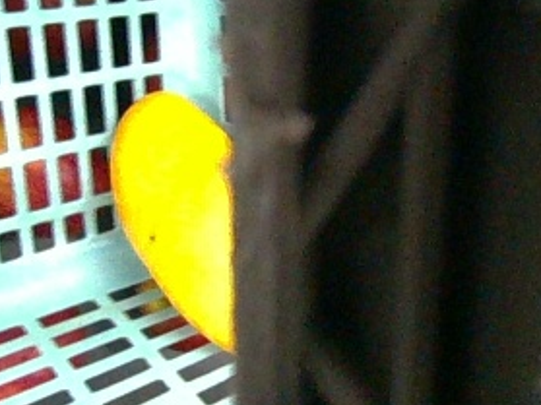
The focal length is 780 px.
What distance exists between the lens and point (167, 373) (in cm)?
31.3

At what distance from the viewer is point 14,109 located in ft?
1.046

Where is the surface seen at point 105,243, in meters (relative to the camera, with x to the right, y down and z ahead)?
(-0.071, 0.017, 0.359)

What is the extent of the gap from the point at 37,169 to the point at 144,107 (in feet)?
0.162

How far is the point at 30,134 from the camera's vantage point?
0.327 m

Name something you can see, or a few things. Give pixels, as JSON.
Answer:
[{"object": "mango", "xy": [179, 241]}]

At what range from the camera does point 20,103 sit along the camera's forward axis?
0.322 metres

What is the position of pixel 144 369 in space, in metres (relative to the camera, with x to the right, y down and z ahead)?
(-0.048, 0.065, 0.318)

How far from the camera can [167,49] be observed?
0.342 metres

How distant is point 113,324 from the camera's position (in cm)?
33.9

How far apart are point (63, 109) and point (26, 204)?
4.2cm

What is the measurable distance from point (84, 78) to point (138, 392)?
0.127 metres

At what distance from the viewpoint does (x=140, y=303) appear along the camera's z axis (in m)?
0.348

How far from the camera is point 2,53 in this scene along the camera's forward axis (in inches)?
12.10
